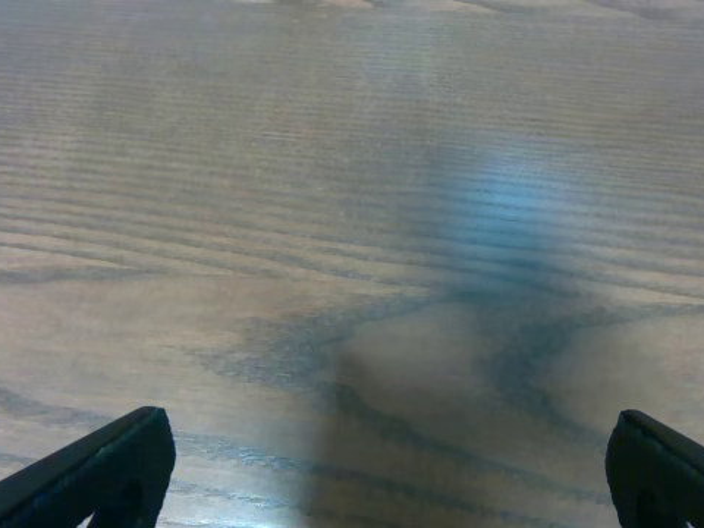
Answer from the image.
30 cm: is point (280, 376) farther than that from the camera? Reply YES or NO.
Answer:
NO
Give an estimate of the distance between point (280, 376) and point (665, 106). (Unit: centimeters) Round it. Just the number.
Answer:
24
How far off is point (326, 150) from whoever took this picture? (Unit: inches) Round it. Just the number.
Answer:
10
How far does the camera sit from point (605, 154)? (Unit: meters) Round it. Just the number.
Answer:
0.23
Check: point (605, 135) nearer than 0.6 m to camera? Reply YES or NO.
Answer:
YES
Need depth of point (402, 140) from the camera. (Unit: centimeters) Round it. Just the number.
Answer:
24
